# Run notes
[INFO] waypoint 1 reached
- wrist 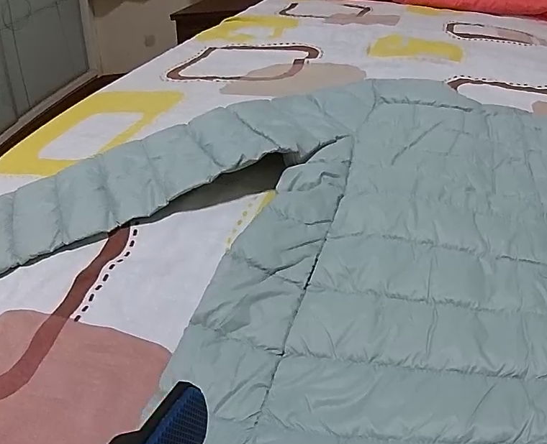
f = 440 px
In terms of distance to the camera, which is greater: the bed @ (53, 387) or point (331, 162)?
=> When the bed @ (53, 387) and point (331, 162) are compared by camera distance, the farther is point (331, 162).
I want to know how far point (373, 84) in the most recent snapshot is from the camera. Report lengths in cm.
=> The distance from the camera to point (373, 84) in the most recent snapshot comes out to 52.6cm.
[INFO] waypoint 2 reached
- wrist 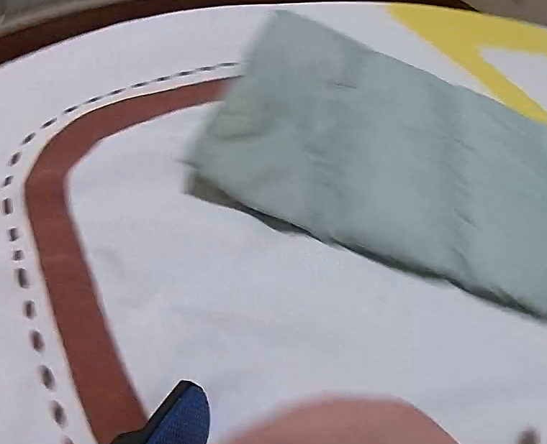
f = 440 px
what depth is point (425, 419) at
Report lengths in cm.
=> The range from the camera to point (425, 419) is 11.1cm.
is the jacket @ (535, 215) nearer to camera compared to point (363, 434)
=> no
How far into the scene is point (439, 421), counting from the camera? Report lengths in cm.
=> The camera sees point (439, 421) at a depth of 11.1cm.
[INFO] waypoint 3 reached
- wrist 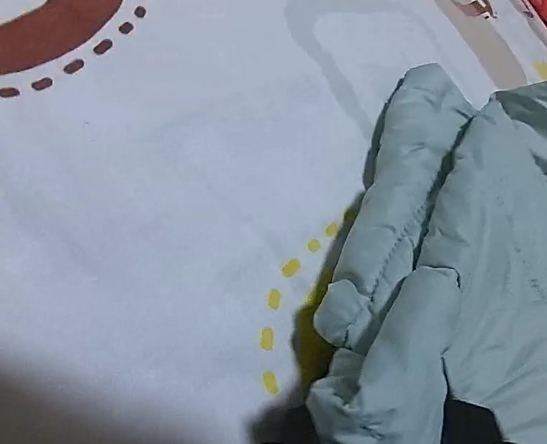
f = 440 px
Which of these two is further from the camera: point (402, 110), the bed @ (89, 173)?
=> From the camera's viewpoint, the farther of point (402, 110) and the bed @ (89, 173) is point (402, 110).
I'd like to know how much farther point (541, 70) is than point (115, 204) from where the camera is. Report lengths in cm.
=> Depth-wise, point (541, 70) exceeds point (115, 204) by 41.7cm.
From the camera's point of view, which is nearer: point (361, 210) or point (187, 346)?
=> Point (361, 210) and point (187, 346) differ in depth, and the closer of them is point (187, 346).
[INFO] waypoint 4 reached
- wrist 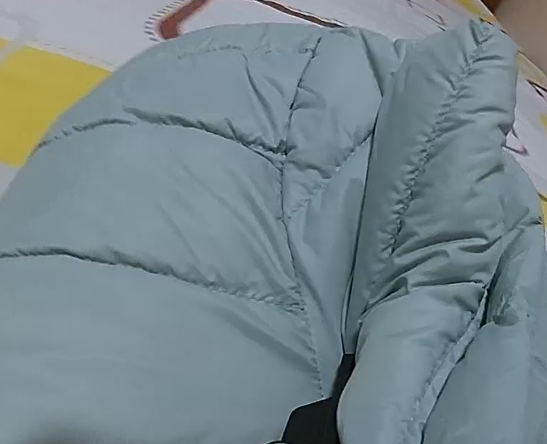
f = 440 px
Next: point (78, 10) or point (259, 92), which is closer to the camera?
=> Looking at point (78, 10) and point (259, 92), what sits nearer the lens is point (259, 92).
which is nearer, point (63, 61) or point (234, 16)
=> In this photo, of point (63, 61) and point (234, 16), the one closer to the camera is point (63, 61).
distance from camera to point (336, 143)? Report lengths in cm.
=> The distance from the camera to point (336, 143) comes out to 15.0cm.
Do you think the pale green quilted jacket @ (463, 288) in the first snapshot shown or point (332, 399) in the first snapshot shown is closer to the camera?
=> Out of the pale green quilted jacket @ (463, 288) in the first snapshot shown and point (332, 399) in the first snapshot shown, closest to the camera is point (332, 399) in the first snapshot shown.
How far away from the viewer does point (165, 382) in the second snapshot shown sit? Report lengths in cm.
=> The z-distance from the camera to point (165, 382) in the second snapshot shown is 11.5cm.
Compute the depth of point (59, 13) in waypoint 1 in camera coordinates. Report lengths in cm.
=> The scene depth at point (59, 13) in waypoint 1 is 200.5cm.
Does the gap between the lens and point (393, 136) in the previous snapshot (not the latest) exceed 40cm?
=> no
